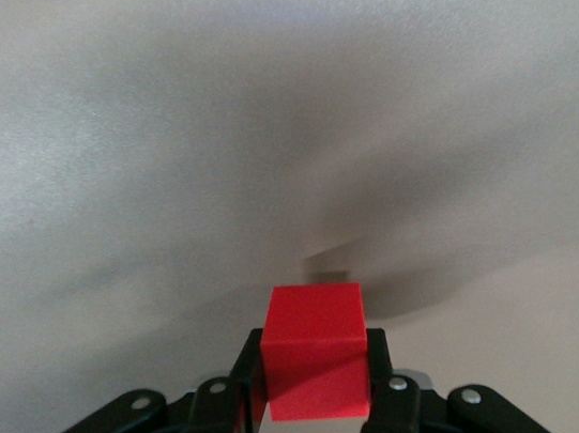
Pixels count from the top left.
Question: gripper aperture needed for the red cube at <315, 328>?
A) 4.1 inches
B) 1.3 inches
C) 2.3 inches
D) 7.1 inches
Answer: B

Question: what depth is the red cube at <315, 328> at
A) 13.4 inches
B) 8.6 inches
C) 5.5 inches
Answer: C

